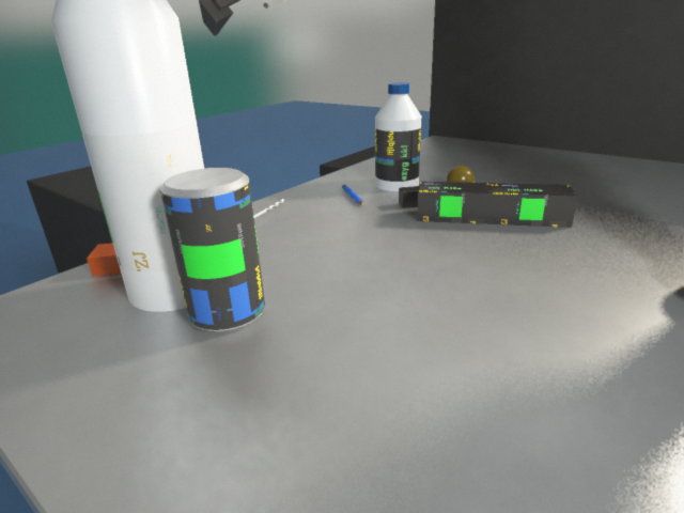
Query: How much more remote from the camera is the bottle seen at <398, 140> than the point at <242, 246>? Use centimeters. No need to be exact.
Result: 30 centimeters
Query: What depth does the camera see the can seen at <215, 247> at? Use centimeters. No need to be exact.
Result: 34 centimeters
Query: Need depth of the point at <413, 309> from the camera. Use centimeters. No need to be exact.
Result: 40 centimeters
